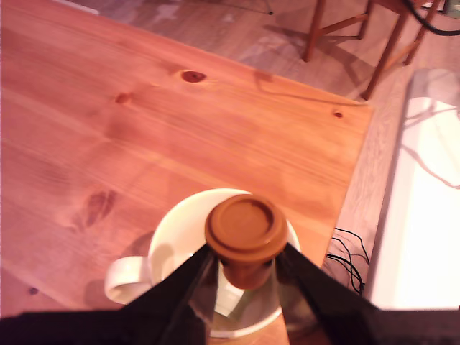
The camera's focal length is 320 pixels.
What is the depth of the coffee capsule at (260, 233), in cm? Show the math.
Actual size ≈ 2.6 cm
Endpoints: (218, 256), (285, 220)
Apparent size = √((285 - 218)² + (256 - 220)²) = 76 px
Distance = focal length · actual size / apparent size = 320 · 2.6 / 76 = 10.9 cm
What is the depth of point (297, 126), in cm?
34.4
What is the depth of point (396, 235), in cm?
26.4
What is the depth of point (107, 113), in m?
0.343
